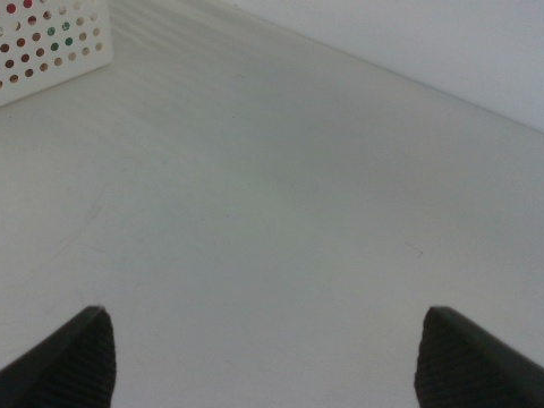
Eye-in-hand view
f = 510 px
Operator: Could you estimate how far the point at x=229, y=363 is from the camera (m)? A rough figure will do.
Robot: 0.31 meters.
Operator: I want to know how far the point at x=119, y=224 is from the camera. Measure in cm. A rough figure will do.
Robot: 39 centimeters.
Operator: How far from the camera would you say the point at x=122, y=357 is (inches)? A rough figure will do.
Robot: 12 inches.
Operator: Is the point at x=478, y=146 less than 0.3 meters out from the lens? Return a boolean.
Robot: False
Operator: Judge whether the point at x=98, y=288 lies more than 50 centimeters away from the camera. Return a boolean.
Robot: False
